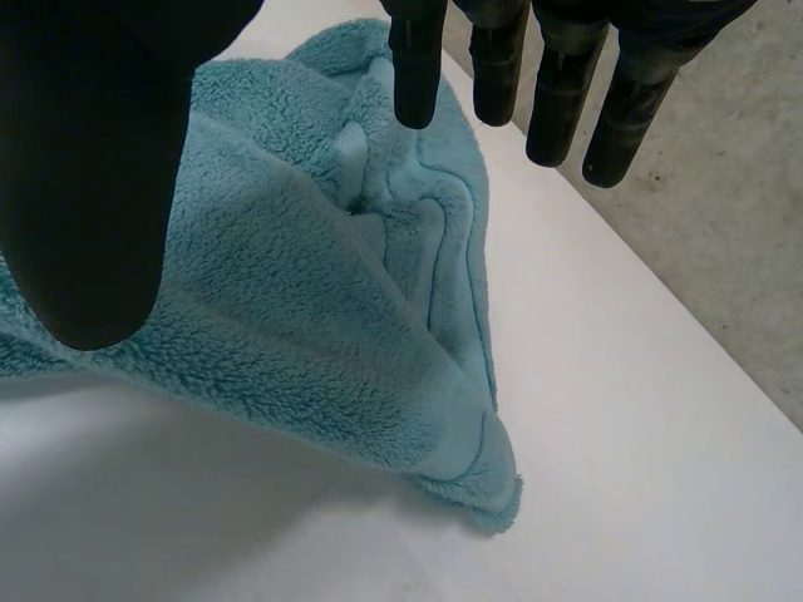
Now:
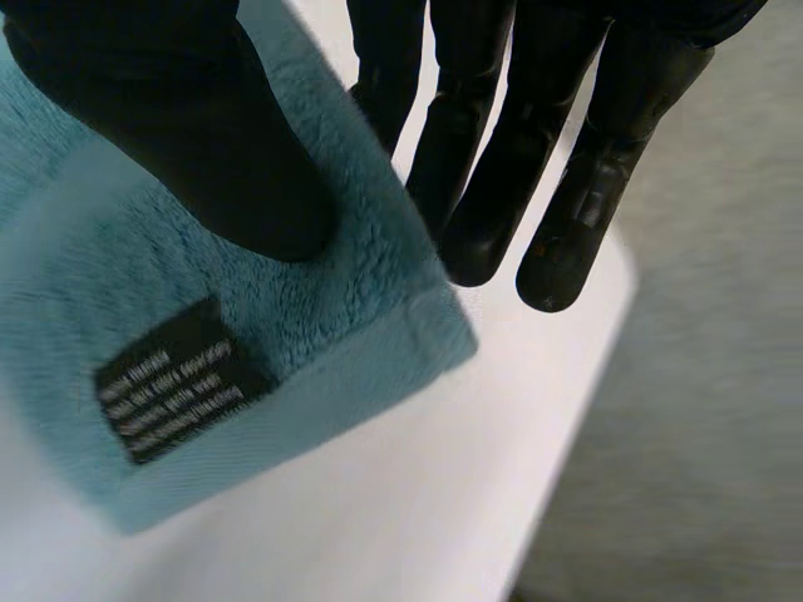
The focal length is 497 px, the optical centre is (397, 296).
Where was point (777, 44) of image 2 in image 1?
out of view
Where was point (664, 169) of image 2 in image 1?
out of view
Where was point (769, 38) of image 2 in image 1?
out of view
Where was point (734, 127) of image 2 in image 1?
out of view
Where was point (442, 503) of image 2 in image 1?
out of view
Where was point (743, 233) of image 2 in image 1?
out of view
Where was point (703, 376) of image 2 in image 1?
out of view
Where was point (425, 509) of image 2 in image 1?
out of view
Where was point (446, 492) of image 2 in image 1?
out of view
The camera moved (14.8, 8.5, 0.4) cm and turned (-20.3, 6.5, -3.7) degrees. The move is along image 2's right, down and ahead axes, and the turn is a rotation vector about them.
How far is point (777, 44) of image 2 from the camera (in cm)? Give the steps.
Same point in image 1: out of view, so can't triangulate
Depth ≈ 46.4 cm
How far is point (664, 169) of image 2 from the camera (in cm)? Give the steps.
Same point in image 1: out of view, so can't triangulate
Depth ≈ 56.8 cm
